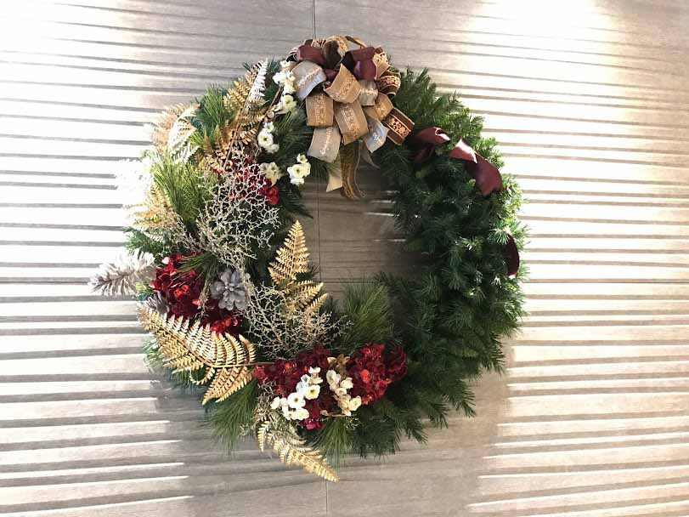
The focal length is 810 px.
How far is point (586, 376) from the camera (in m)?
1.779
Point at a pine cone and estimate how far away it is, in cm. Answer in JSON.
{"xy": [124, 275], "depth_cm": 143.8}
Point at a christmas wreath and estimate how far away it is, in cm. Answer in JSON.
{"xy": [265, 271], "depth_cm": 149.3}
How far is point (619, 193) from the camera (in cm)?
186.6
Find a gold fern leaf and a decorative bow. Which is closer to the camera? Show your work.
Gold fern leaf: pixel (201, 352), depth ≈ 137.1 cm
Decorative bow: pixel (347, 104), depth ≈ 150.9 cm
Compare the depths: 137.1 < 150.9
Closer to the camera: gold fern leaf
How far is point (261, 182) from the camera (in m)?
1.476
